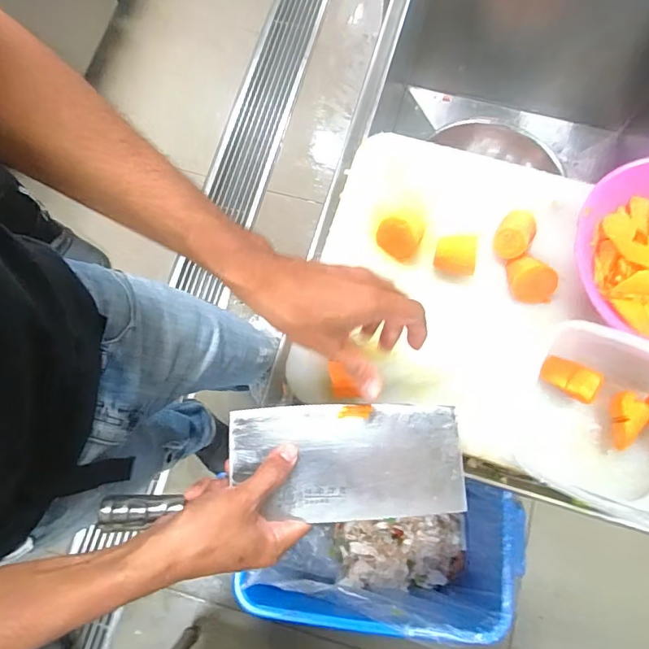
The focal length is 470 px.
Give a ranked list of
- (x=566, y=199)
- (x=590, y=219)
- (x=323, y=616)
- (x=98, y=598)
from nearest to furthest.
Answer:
(x=98, y=598) < (x=590, y=219) < (x=566, y=199) < (x=323, y=616)

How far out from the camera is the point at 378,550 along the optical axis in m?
0.853

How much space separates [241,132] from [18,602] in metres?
1.696

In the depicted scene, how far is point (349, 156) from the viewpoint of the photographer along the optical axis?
61.8cm

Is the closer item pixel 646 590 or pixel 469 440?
pixel 469 440

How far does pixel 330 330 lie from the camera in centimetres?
37.2

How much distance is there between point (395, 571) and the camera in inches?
33.63

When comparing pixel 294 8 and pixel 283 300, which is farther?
pixel 294 8

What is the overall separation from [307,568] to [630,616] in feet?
2.805

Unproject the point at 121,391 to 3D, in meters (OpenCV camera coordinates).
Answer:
(-0.233, 0.077, 0.540)

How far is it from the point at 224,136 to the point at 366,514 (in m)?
1.653

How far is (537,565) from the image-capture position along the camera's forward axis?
1198 millimetres

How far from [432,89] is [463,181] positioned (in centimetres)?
65.3

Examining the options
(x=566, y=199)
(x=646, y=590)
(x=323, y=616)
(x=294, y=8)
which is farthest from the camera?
(x=294, y=8)

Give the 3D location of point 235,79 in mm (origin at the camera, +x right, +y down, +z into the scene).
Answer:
(-322, -887, 1703)

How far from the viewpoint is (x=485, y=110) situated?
3.563ft

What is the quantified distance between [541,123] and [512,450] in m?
0.872

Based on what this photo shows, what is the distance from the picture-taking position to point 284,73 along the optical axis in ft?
5.663

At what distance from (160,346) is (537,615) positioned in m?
1.139

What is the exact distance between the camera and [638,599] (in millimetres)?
1130

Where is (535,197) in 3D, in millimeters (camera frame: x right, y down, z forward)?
(244, -147, 543)

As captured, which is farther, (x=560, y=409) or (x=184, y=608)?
(x=184, y=608)

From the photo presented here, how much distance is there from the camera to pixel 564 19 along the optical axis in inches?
34.00
